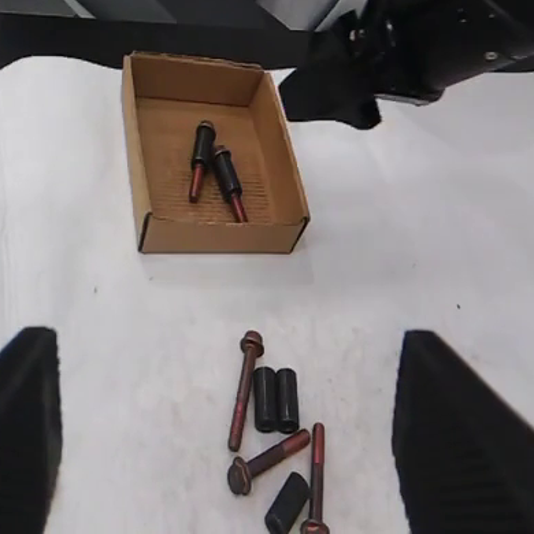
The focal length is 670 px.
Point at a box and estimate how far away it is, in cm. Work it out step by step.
Pixel: (160, 149)
Edge pixels: (128, 153), (293, 153)
Span in the image = 293 - 128 = 165 px
True span: about 12.9 cm
Distance = focal length * true span / span in the image = 670 * 12.9 / 165 = 52.4 cm
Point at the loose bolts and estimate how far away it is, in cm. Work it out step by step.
Pixel: (243, 390)
Edge pixels: (240, 445), (253, 332)
Span in the image = sqrt((253 - 240)^2 + (445 - 332)^2) = 114 px
True span: about 6.9 cm
Distance = focal length * true span / span in the image = 670 * 6.9 / 114 = 40.6 cm
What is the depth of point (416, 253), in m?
0.53
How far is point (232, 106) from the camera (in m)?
0.58
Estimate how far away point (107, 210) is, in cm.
49.3
